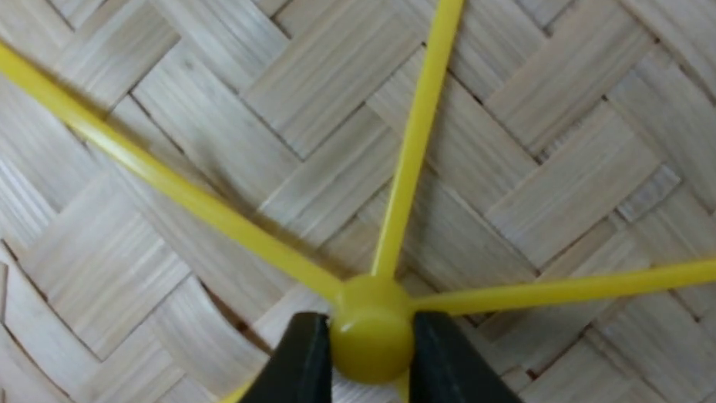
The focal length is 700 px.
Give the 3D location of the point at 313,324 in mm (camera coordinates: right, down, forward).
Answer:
(-7, 19, 108)

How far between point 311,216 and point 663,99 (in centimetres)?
6.3

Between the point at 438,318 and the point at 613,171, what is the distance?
4.0cm

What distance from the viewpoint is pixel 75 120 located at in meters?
0.122

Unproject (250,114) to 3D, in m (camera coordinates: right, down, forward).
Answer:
(-0.019, -0.015, 0.120)

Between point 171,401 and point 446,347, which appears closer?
point 446,347

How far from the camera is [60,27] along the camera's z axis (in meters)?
0.121

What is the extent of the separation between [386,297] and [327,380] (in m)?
0.018

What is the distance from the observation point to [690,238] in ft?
0.413

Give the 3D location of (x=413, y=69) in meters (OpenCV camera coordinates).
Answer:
(0.009, -0.022, 0.117)

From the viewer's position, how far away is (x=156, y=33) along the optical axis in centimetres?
11.8

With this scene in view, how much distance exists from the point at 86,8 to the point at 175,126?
25 millimetres

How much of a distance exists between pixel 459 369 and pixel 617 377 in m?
0.052

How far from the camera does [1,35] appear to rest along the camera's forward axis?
0.404ft

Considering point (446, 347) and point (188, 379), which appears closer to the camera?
point (446, 347)

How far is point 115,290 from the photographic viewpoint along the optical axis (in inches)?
5.24

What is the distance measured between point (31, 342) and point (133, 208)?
0.124 ft

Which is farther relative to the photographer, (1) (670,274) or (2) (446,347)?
(1) (670,274)

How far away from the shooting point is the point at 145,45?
11.9 centimetres

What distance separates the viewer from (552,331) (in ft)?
0.421

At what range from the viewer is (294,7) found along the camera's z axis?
0.116 metres
